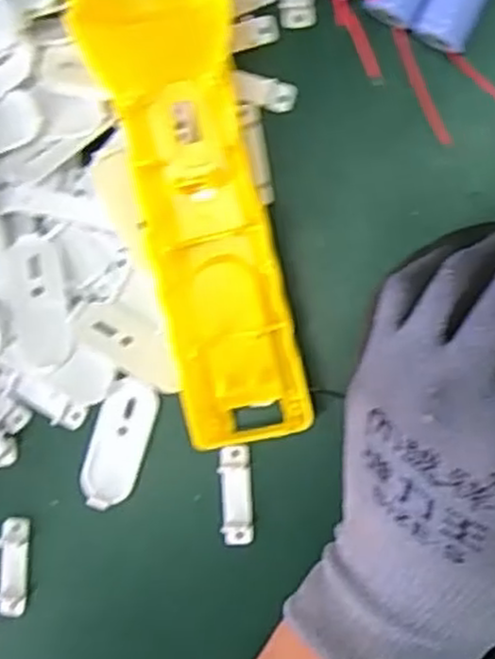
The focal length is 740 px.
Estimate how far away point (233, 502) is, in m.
0.27
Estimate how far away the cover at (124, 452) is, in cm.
27.8
